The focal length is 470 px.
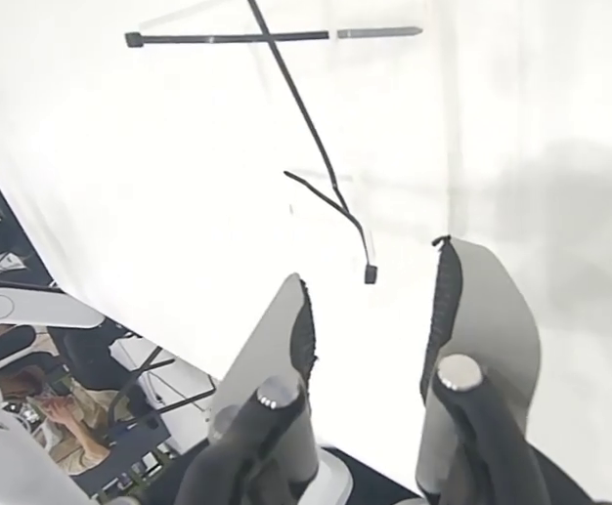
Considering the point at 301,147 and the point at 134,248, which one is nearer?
the point at 301,147

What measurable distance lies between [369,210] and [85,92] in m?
0.26

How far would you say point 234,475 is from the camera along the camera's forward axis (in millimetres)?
71

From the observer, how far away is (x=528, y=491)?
0.06 metres

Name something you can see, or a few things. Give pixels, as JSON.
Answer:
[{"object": "crossed zip ties", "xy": [269, 37]}]

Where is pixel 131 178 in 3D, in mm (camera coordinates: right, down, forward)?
(-124, -54, 356)

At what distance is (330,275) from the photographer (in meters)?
0.22

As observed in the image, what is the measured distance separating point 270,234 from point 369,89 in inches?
4.26

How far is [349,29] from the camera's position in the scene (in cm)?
15.5

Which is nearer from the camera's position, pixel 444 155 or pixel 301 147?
pixel 444 155

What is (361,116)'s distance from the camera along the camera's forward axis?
166 mm

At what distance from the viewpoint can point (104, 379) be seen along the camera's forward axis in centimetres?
265.3

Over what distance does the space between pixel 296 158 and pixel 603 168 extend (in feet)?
0.41

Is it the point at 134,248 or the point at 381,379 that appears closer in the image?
the point at 381,379

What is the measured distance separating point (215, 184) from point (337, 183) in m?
0.10

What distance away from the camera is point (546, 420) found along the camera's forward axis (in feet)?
0.51

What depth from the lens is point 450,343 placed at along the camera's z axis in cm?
8.2

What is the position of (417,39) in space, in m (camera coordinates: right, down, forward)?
(0.036, -0.065, 0.137)
